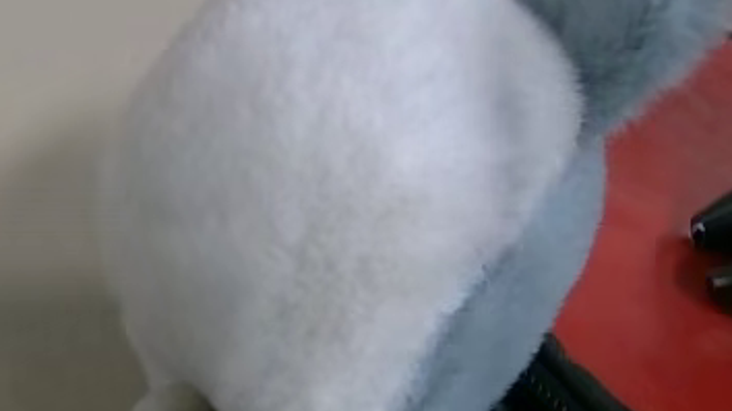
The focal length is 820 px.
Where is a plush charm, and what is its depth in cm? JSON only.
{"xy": [352, 176], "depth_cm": 6.4}
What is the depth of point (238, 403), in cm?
6.8
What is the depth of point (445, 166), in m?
0.06
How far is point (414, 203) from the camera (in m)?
0.06
